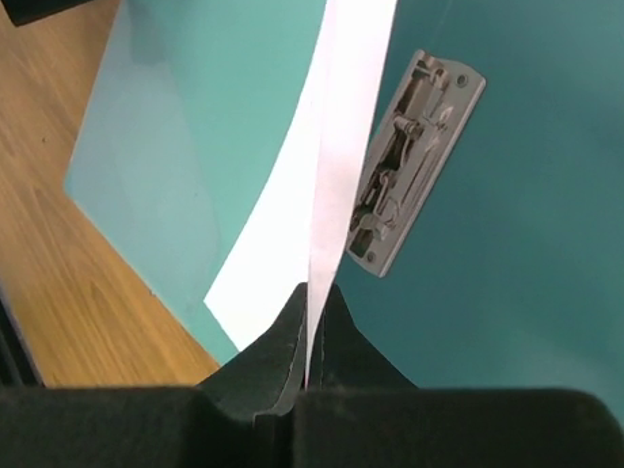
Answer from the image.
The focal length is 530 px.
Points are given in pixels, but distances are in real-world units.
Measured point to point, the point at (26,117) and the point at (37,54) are 0.06 metres apart.
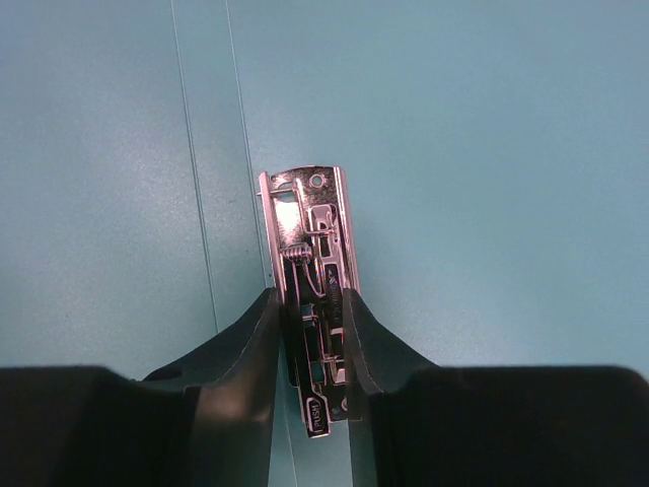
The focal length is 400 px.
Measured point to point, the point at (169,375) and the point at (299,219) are 0.08 metres apart.
